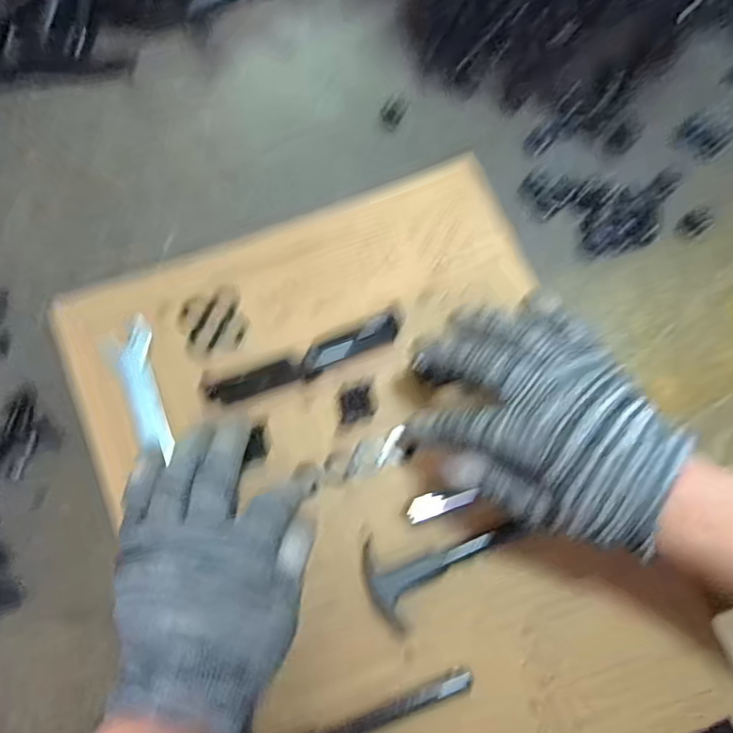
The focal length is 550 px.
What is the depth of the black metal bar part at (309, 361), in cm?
35.2
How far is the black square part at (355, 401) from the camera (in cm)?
34.9
